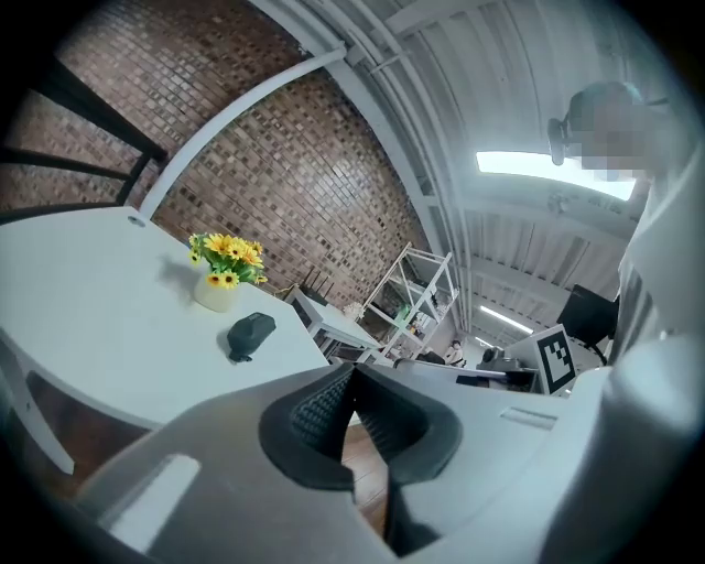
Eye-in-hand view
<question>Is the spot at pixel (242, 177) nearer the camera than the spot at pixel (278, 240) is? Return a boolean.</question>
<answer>true</answer>
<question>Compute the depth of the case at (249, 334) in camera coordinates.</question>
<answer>27.0 centimetres</answer>
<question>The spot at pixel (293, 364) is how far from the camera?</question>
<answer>38.3 centimetres</answer>
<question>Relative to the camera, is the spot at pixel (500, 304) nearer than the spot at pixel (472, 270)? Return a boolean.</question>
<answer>false</answer>
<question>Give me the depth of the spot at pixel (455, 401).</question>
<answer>5.8 centimetres</answer>
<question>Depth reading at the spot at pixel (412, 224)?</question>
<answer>211.4 centimetres</answer>
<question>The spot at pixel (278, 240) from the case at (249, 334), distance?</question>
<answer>113.3 centimetres</answer>
